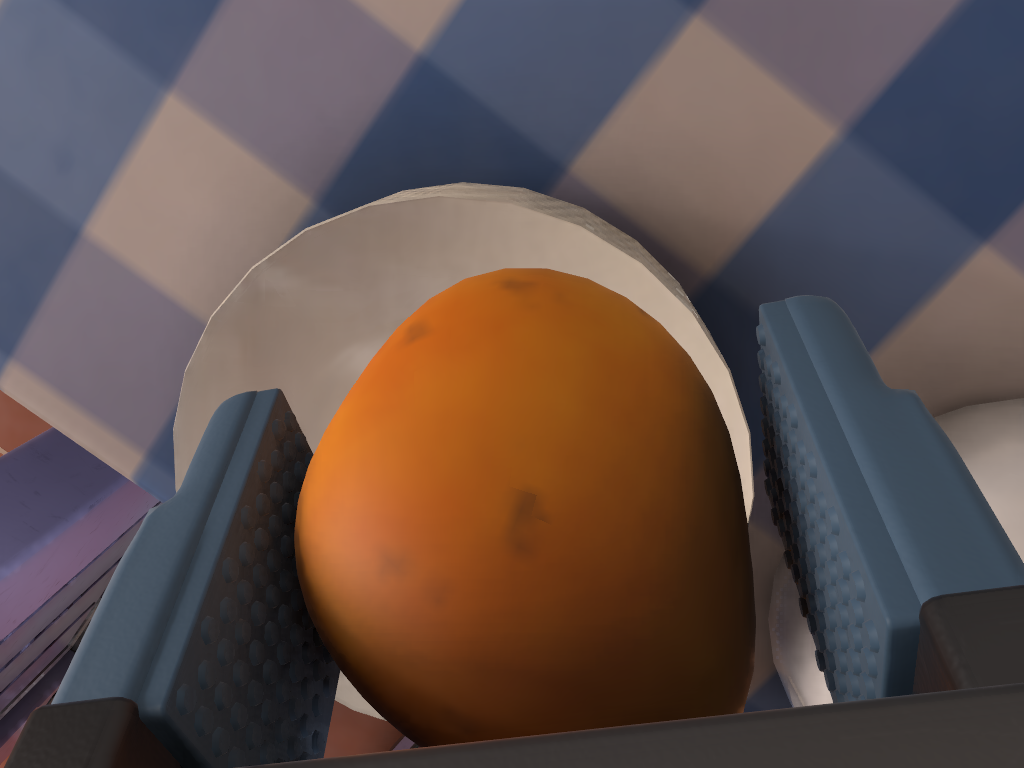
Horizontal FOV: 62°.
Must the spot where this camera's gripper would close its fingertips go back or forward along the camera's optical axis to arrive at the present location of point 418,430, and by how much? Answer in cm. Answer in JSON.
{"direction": "back", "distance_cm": 3.3}

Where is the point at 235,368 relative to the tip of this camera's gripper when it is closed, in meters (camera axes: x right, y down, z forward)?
(-0.084, -0.014, 0.115)

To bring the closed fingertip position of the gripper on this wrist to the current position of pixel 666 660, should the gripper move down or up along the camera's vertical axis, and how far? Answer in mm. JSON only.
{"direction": "down", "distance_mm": 22}

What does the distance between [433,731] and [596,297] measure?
58 mm

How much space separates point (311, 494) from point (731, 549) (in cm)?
5.3

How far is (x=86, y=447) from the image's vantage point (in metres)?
0.32

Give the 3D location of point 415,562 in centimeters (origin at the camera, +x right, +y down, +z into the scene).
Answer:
(-1.0, 1.9, 9.1)

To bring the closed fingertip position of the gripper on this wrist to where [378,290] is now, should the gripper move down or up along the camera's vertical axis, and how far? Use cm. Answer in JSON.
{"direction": "up", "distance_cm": 3.5}

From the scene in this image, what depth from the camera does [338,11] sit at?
0.27 meters

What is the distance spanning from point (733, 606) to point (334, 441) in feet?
0.18

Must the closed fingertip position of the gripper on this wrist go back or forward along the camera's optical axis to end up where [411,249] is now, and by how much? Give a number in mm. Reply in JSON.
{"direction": "forward", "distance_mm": 101}

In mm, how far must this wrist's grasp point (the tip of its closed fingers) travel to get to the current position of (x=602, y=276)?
106

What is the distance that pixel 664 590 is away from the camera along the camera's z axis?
98mm

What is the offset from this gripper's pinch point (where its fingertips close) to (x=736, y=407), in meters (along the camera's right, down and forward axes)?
(0.058, -0.003, 0.102)

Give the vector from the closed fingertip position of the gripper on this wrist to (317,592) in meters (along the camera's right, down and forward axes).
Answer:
(-0.026, 0.015, -0.032)

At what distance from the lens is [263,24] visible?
26.9 centimetres

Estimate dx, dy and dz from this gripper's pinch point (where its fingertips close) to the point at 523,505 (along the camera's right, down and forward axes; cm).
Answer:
(-0.2, 0.4, -3.7)

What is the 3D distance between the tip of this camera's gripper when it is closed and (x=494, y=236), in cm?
10.9

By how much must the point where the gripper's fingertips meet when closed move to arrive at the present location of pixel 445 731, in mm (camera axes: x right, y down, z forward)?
(-11, 30, -36)

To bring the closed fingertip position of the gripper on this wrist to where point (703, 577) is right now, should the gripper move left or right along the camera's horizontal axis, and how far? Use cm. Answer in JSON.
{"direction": "right", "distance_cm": 1.9}
